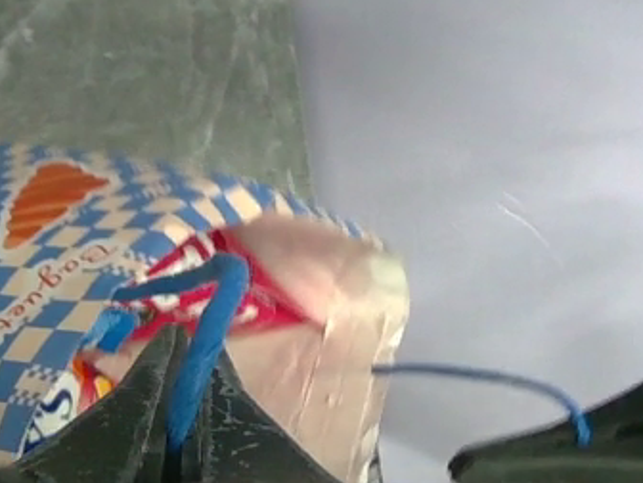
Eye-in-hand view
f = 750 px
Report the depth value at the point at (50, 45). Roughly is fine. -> 53 cm
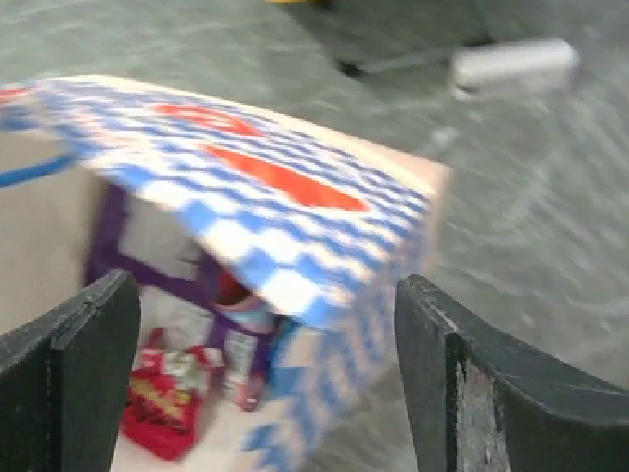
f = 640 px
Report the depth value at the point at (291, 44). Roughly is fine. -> 63 cm
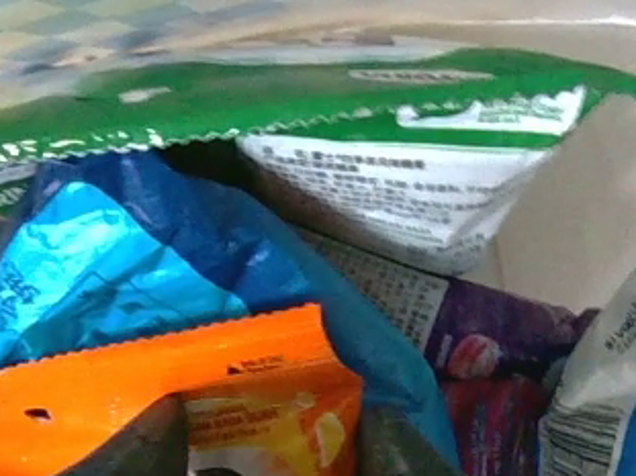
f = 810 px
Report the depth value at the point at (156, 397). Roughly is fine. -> 14 cm
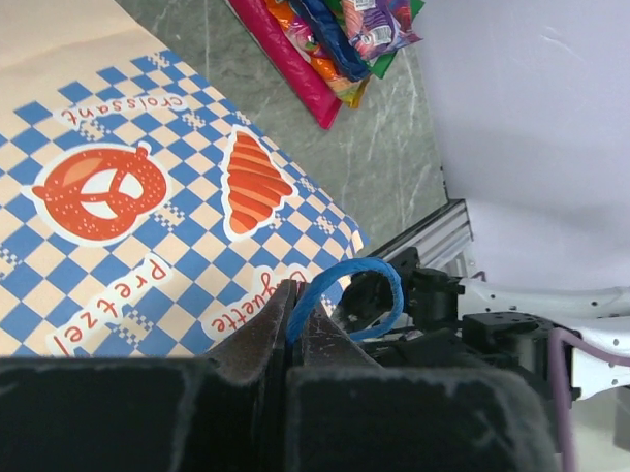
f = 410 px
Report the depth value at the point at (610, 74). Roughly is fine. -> 57 cm
